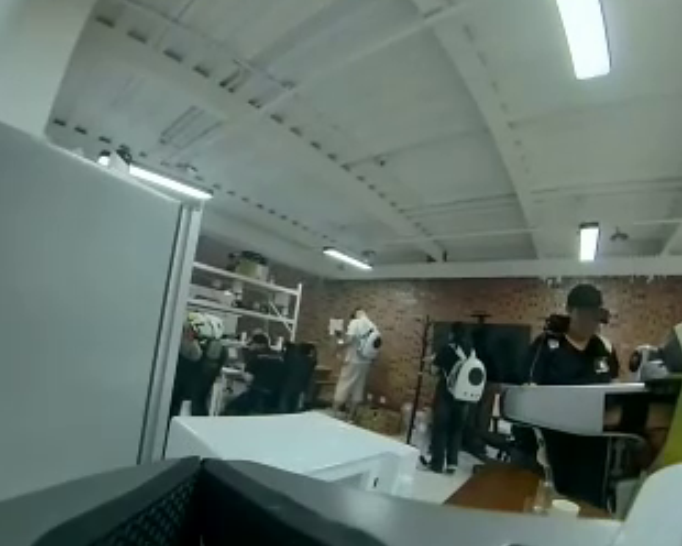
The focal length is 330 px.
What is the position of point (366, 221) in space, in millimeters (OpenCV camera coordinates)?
(330, -651, 4387)

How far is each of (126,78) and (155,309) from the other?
221.3 cm

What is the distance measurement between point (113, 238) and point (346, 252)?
4.33m

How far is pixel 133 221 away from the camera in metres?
0.59

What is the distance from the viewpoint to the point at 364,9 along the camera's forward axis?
157.7cm

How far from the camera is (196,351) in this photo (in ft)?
6.07

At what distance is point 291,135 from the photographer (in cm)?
276.0

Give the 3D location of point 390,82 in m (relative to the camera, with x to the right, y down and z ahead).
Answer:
(0.386, -1.231, 2.144)

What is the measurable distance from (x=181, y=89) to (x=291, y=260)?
296.6cm

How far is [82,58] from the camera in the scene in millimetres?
1560

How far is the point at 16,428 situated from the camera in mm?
347

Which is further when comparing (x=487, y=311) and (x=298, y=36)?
(x=487, y=311)

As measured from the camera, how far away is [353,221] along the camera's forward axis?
4.41 m

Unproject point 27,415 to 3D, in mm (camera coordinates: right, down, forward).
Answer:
(-517, 256, 368)

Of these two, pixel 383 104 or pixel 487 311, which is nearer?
pixel 383 104

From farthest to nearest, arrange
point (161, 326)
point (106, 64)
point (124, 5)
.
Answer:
1. point (106, 64)
2. point (124, 5)
3. point (161, 326)

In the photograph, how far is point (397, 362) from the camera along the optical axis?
5.16 m

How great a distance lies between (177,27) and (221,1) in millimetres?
357

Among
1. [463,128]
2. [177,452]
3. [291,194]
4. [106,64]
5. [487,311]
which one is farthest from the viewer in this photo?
[487,311]

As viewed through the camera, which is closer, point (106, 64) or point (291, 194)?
point (106, 64)

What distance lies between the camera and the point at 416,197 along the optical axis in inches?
149.58

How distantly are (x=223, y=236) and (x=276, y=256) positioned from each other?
83.3 centimetres

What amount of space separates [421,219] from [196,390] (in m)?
3.41
